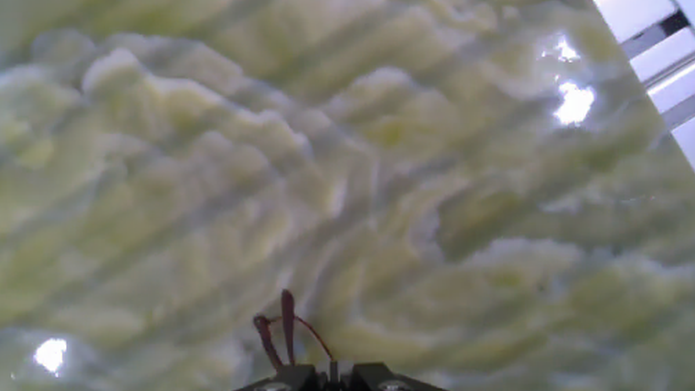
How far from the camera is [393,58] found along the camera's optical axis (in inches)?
12.26

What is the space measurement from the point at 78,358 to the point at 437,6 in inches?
9.95

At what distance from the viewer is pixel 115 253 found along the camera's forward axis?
31.7 centimetres

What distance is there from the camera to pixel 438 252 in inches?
12.12

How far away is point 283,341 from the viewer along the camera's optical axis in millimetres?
311

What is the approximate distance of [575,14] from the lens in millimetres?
307

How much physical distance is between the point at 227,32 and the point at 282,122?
2.11 inches

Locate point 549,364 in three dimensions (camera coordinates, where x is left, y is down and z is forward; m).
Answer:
(-0.098, 0.082, 0.304)

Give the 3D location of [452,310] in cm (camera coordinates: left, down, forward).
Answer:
(-5.2, 5.6, 30.7)

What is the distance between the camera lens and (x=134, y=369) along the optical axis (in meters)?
0.315

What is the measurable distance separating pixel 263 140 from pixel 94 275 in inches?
4.32

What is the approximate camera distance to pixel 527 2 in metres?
0.308

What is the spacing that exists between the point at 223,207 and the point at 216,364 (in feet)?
0.257

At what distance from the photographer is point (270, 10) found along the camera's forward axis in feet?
1.035

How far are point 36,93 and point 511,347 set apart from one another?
0.890 ft

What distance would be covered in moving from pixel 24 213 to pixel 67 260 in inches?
1.29

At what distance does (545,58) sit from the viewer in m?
0.307

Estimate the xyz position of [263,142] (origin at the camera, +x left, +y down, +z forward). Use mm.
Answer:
(42, -26, 314)
